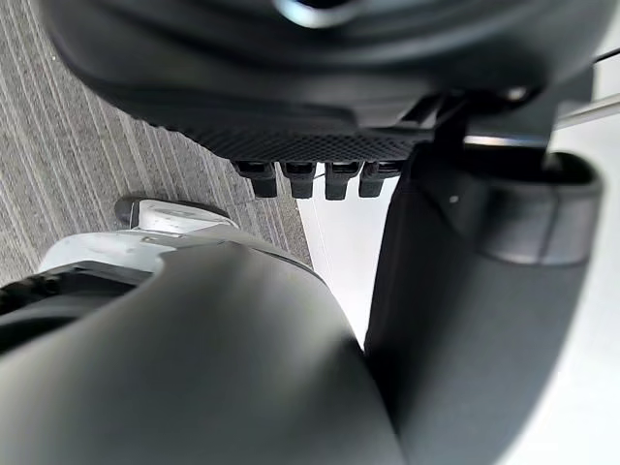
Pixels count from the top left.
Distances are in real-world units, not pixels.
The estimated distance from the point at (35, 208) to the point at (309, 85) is 24.7 inches.
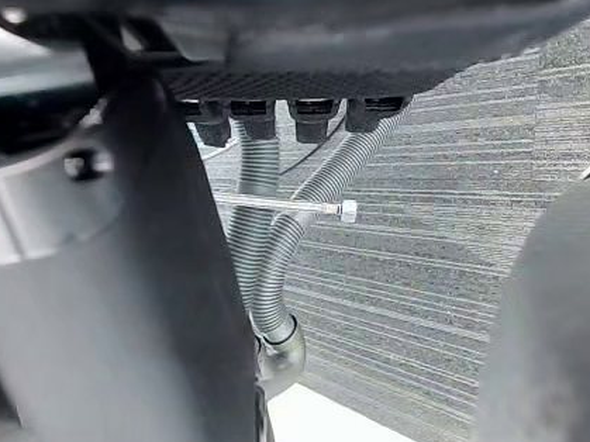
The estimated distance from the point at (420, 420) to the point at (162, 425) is 32.9 inches.
